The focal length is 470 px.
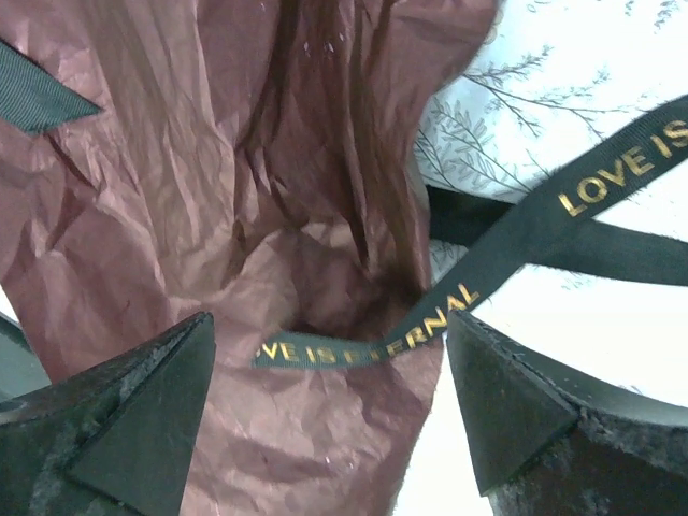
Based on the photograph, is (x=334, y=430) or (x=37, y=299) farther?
(x=334, y=430)

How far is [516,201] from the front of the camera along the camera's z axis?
203mm

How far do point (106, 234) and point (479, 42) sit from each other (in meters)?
0.16

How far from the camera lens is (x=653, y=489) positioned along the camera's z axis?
5.7 cm

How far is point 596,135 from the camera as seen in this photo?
0.19 meters

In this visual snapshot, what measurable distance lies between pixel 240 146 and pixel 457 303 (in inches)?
4.00

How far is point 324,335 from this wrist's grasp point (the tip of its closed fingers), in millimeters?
51

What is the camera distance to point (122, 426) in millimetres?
84

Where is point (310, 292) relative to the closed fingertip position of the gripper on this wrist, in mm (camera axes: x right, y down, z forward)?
(-10, -5, 47)

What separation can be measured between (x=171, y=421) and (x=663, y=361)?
0.647ft

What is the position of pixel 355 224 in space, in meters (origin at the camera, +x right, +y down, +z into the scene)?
(0.004, -0.014, 0.192)

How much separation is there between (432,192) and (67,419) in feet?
0.57

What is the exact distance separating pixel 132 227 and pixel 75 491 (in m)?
0.15

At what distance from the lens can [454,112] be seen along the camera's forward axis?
20.5cm

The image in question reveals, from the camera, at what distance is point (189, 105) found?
15.4 cm

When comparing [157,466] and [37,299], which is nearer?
[157,466]

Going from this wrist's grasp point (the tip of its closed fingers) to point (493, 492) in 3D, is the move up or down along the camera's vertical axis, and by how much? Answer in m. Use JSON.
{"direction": "down", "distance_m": 0.035}

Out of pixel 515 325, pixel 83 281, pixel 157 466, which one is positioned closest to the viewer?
pixel 157 466

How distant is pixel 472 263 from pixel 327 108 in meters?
0.08

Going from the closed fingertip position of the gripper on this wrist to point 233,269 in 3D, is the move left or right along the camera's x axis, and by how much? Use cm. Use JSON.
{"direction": "left", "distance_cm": 4.2}

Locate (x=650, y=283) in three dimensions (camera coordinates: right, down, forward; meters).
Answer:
(0.127, 0.010, 0.194)

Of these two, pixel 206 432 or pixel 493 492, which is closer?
pixel 493 492

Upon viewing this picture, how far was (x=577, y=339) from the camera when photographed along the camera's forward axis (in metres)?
0.21

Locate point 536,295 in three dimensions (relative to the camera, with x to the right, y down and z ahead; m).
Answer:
(0.086, 0.016, 0.208)

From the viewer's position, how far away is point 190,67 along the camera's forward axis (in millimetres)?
146

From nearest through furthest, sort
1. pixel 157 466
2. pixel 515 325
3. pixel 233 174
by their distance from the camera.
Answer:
pixel 157 466, pixel 233 174, pixel 515 325

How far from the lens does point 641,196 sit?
18.9 cm
